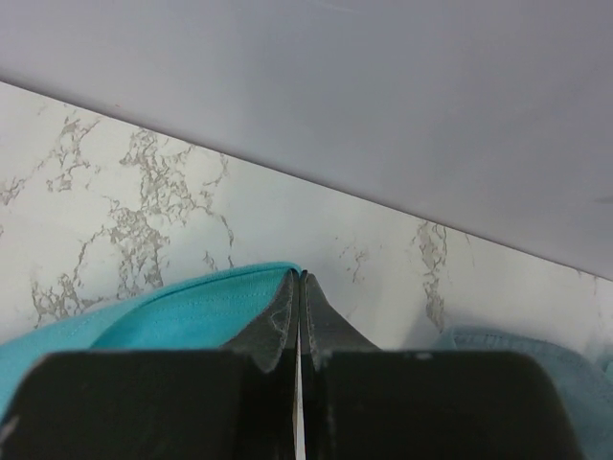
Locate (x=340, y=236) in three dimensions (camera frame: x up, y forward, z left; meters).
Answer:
(-0.003, 0.209, -0.020)

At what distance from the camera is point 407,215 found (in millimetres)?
218

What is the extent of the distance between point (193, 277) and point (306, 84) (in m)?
0.111

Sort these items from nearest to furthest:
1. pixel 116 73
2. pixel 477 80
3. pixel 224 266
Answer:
pixel 477 80 → pixel 116 73 → pixel 224 266

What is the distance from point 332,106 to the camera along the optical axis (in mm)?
147

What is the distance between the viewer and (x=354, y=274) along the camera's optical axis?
0.674 ft

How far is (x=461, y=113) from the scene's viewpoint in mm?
129

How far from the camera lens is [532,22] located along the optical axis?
3.62 inches

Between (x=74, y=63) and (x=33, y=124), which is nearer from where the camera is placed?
(x=74, y=63)

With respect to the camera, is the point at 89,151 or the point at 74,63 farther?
the point at 89,151

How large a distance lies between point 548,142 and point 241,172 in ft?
0.473

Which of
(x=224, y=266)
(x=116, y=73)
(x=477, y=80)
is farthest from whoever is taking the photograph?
(x=224, y=266)

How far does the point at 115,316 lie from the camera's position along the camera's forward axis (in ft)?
0.577

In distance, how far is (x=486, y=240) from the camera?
8.73 inches

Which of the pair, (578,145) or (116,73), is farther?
(116,73)

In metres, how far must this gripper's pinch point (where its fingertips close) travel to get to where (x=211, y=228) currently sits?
0.073

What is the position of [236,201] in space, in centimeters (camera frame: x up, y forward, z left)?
(1.6, 20.5, 3.8)

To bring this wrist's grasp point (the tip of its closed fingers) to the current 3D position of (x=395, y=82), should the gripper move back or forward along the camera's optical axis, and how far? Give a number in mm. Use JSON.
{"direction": "back", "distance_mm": 24}

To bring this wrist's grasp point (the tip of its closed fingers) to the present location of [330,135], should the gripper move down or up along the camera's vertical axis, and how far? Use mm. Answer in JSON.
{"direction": "up", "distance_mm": 63}

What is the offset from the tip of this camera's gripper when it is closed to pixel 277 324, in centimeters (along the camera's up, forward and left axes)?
(-0.2, -5.6, 0.5)

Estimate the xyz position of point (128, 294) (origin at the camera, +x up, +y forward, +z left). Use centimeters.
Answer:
(-3.2, 18.6, 8.8)

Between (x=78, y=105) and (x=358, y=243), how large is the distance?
6.93 inches

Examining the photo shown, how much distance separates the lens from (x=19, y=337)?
0.172m

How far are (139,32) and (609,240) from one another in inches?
9.02

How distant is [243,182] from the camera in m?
0.208

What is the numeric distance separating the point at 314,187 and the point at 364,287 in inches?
2.47

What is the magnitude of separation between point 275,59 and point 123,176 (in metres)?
0.115
